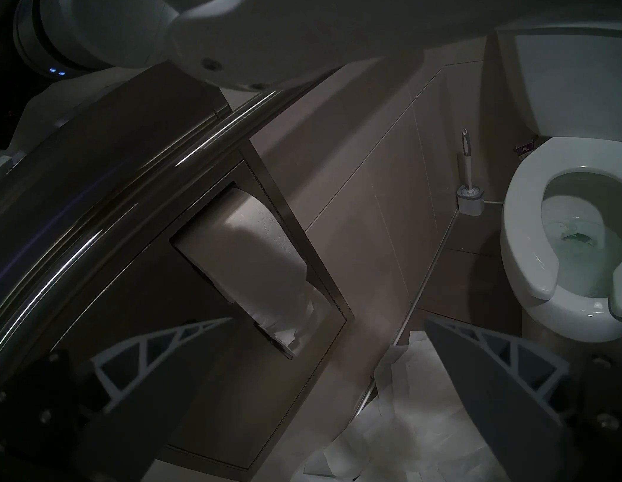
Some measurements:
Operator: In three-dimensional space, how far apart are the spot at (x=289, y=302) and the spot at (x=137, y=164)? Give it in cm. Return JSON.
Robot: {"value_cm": 28.5}
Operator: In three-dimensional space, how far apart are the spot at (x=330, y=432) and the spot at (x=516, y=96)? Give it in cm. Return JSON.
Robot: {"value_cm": 107.9}
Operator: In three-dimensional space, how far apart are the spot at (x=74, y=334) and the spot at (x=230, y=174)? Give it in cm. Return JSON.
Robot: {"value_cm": 28.1}
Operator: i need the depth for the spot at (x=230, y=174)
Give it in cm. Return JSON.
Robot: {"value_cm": 41.4}
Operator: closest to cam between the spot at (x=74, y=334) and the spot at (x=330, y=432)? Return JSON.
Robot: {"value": "spot at (x=74, y=334)"}
